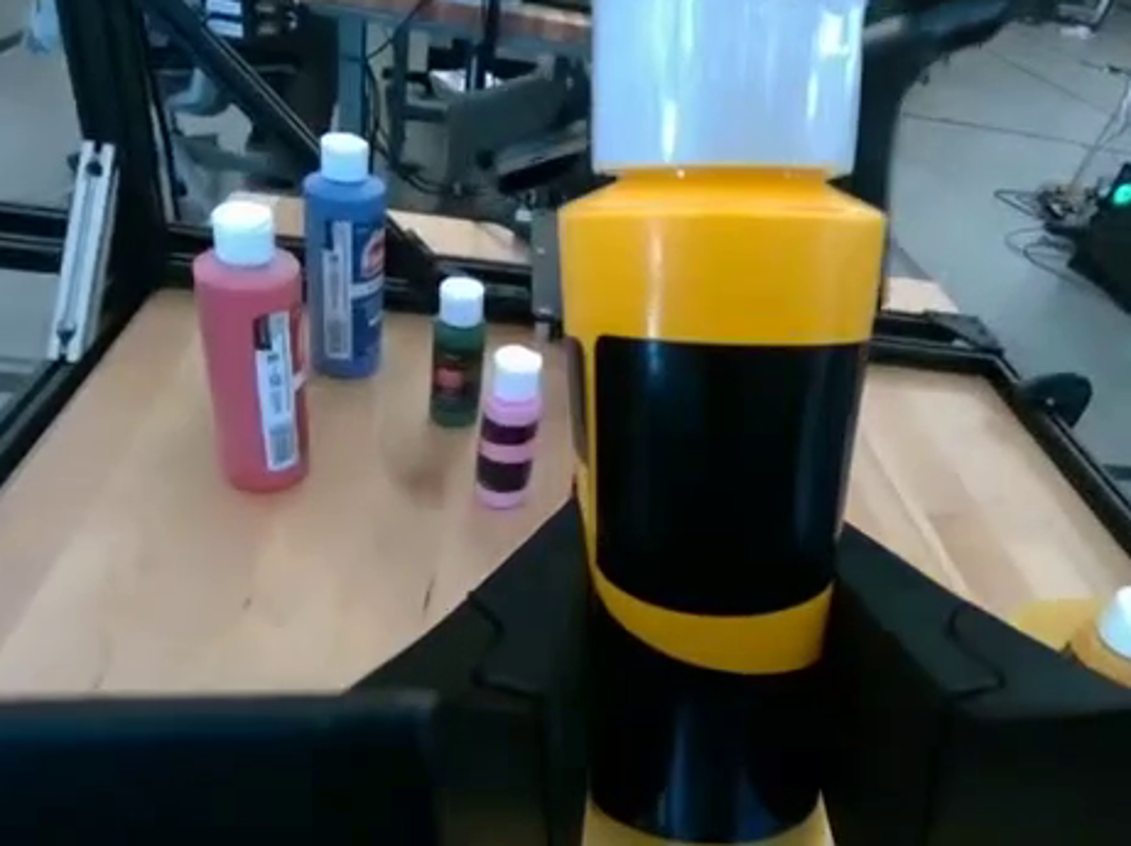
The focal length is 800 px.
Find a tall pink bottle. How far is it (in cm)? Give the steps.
Position in the image: (246, 270)
Endpoints: (205, 348), (298, 344)
Size in the image = √((298 - 205)² + (348 - 344)²) = 93 px
Real size ≈ 4.5 cm
Depth = focal length × real size / size in the image = 800 × 4.5 / 93 = 38.7 cm
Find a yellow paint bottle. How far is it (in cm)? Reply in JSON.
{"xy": [720, 253], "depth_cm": 6.8}
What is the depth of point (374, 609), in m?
0.409
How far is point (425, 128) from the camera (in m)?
3.068
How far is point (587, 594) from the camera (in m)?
0.080
